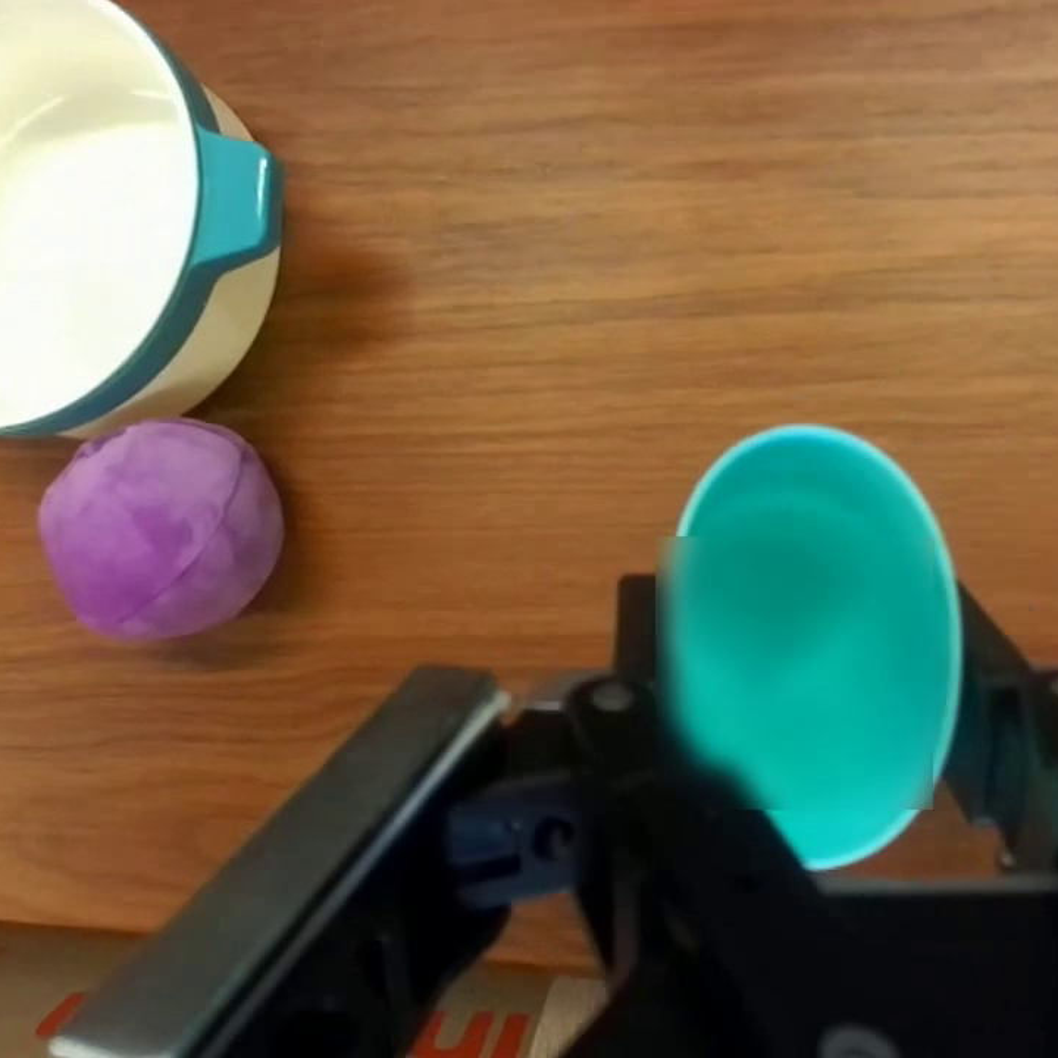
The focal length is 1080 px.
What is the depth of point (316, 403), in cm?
34.0
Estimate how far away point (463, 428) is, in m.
0.331
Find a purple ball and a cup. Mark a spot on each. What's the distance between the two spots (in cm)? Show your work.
Purple ball: at (157, 512), depth ≈ 28.7 cm
Cup: at (13, 218), depth ≈ 34.8 cm
Difference across the image ≈ 12.0 cm
Depth difference = 34.8 - 28.7 = 6.1 cm
Total distance = sqrt(difference across the image^2 + depth difference^2) = sqrt(12.0^2 + 6.1^2) = 13.5 cm
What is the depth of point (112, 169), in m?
0.344
